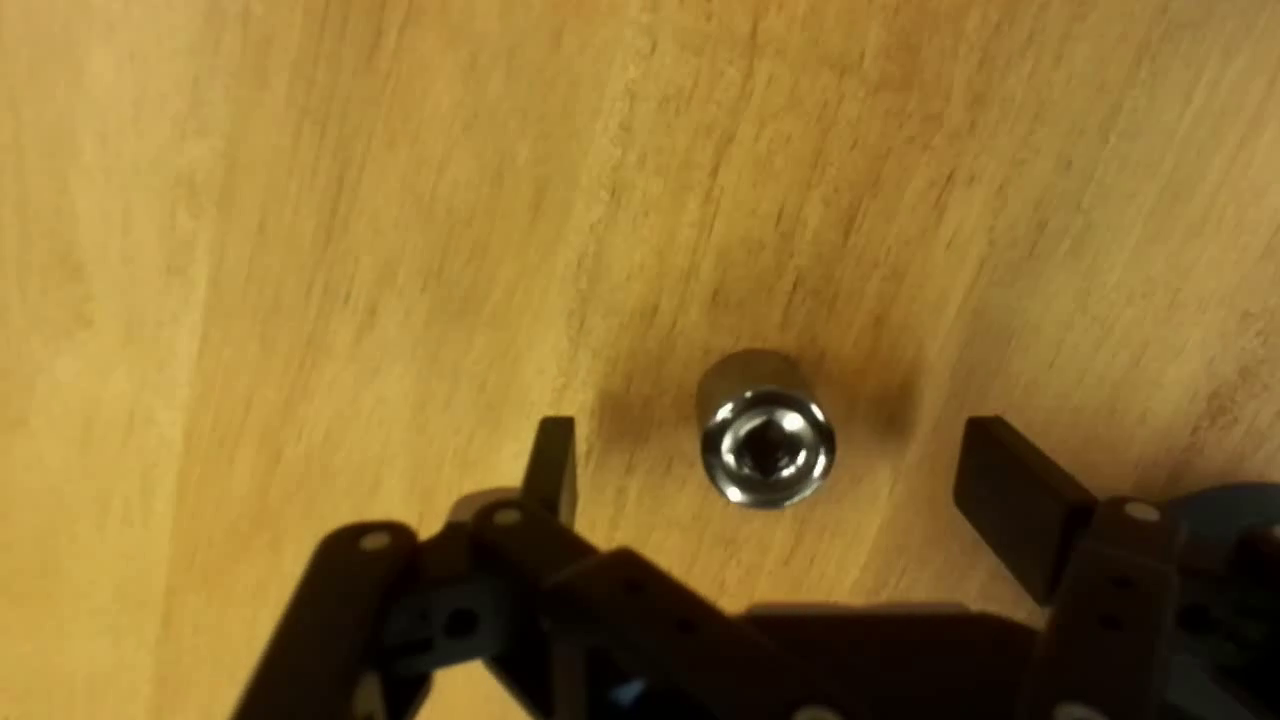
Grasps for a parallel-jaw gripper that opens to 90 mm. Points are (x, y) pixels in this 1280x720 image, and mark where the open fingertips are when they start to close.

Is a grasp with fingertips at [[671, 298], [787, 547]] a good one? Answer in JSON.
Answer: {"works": true}

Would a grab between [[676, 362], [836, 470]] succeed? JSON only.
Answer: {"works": true}

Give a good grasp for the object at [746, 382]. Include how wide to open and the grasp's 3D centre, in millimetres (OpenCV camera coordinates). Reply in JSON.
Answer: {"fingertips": [[654, 448], [865, 388]], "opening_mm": 50, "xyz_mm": [26, 13, 168]}

